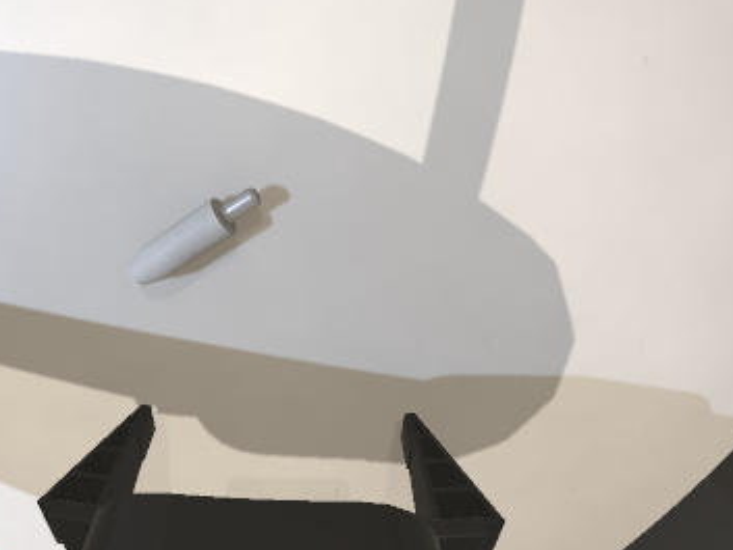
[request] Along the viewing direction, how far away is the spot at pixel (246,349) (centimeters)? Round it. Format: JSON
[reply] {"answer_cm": 16}
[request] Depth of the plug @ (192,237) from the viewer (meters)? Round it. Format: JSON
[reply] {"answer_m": 0.13}
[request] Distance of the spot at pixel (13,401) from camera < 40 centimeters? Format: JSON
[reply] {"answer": true}
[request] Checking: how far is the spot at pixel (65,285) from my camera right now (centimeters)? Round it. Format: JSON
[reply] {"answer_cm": 15}
